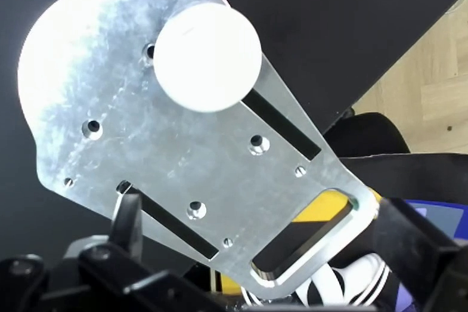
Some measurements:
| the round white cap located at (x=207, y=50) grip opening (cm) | 5.4 |
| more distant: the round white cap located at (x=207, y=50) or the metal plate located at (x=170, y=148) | metal plate |
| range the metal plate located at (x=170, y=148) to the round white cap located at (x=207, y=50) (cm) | 12.7 |
